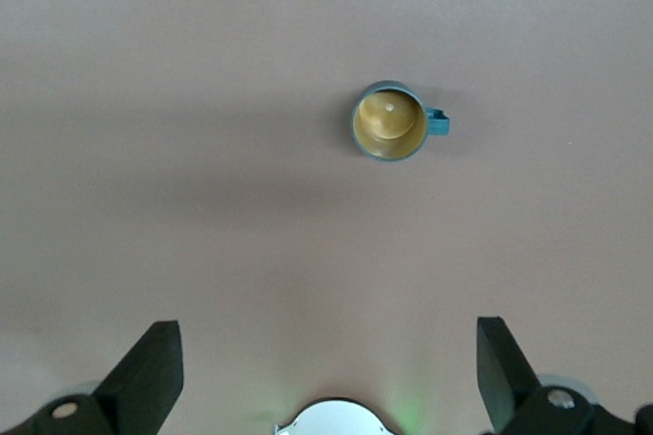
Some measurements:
### Checking alignment with the handle at <439, 122>: does the arm go left or right?
right

### How far must the jaws travel forward to reach the level of the handle at <439, 122>? Answer in centimeters. Digits only.
42.8

### For the gripper to line up with the handle at <439, 122>, what vertical move in the tool frame is needed? Answer in centimeters. Digits only. Positive means up.
+3.6

